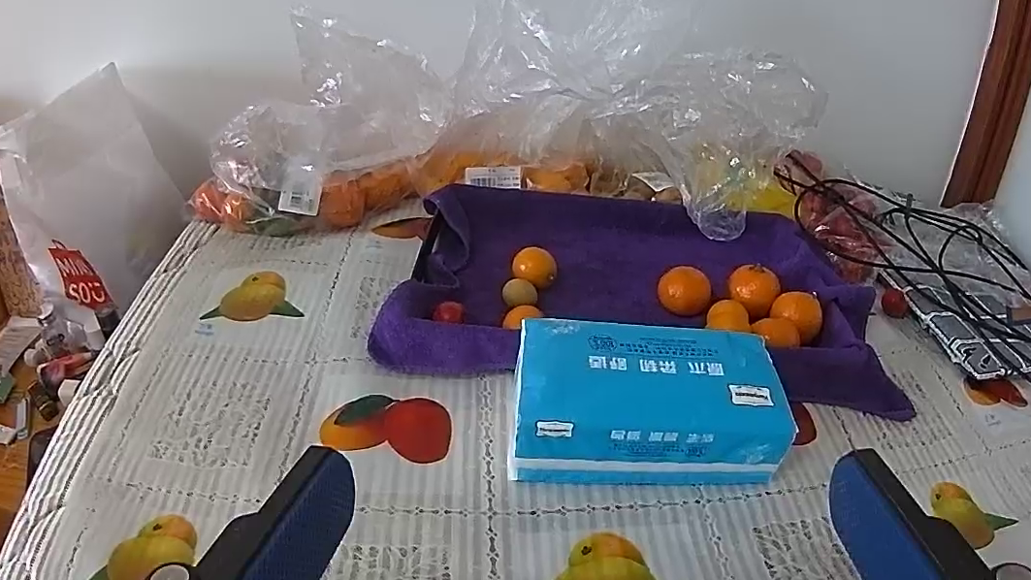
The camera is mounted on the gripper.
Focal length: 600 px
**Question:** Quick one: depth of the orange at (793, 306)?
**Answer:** 442 mm

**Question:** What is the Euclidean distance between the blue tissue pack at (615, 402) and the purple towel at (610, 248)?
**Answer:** 253 mm

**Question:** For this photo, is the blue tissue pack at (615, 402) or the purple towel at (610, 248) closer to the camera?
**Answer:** the blue tissue pack

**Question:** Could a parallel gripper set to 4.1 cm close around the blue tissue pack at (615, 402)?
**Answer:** no

